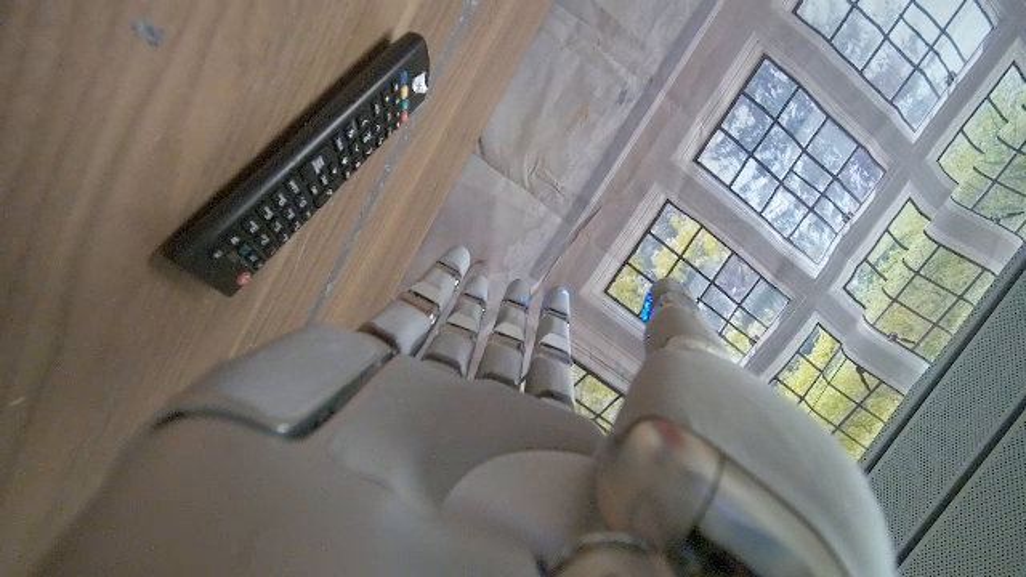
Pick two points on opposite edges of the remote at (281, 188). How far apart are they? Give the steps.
Actual size: about 16.3 cm
Endpoints: (194, 273), (426, 49)
Apparent size = sqrt((426 - 194)^2 + (273 - 49)^2) = 322 px
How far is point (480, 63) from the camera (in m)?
0.376
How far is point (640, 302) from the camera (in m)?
0.580
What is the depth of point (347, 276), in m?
0.352
